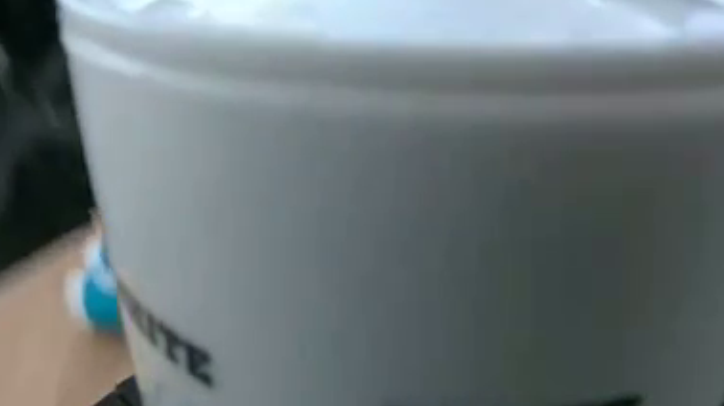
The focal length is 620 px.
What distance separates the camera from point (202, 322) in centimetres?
5.1

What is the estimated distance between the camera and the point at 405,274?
1.81 inches

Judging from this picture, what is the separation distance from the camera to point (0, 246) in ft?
0.87

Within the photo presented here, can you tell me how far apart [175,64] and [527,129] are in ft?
0.08

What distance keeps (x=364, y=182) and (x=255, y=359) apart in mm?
18

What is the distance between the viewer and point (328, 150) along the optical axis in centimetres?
4.3

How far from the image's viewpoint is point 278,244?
0.152ft

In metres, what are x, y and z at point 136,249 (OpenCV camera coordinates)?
(-0.020, 0.004, 0.053)

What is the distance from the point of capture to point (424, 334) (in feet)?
0.15

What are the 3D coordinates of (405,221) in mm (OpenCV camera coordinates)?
(3, 1, 45)

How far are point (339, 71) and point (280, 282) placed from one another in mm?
17

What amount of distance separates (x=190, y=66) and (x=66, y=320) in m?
0.51

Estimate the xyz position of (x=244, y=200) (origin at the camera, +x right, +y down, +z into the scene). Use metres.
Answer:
(-0.009, 0.000, 0.046)

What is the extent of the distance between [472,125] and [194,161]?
0.067 feet

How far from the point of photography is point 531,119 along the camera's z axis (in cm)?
4.2

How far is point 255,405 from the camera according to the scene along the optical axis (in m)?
0.05

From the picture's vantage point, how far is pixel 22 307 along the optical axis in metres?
0.50
